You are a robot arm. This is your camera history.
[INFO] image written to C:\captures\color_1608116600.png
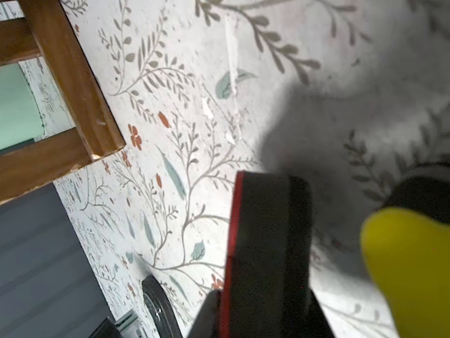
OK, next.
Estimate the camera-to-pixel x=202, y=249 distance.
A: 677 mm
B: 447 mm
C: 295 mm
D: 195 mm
D
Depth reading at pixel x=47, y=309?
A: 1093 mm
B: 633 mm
B
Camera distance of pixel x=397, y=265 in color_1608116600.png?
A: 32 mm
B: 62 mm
B
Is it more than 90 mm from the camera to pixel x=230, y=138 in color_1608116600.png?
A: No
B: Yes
B
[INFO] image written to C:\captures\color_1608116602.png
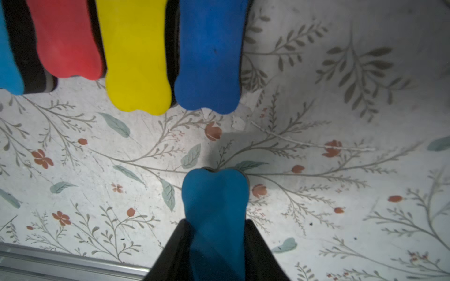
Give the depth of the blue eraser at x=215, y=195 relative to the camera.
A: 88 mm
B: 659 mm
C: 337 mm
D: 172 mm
A
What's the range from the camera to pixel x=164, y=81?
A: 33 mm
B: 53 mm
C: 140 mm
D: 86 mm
D
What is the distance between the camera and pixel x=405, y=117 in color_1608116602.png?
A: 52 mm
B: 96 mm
B
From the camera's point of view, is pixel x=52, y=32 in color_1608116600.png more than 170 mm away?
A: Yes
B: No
A
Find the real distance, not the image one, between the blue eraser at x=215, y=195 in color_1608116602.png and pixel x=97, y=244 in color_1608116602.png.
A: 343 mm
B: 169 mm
B
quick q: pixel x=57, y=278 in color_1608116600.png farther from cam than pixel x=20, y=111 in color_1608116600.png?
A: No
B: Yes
B
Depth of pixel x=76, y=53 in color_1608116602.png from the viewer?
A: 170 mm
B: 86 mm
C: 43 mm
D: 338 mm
B
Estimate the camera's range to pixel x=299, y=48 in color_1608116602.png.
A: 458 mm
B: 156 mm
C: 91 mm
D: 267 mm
C
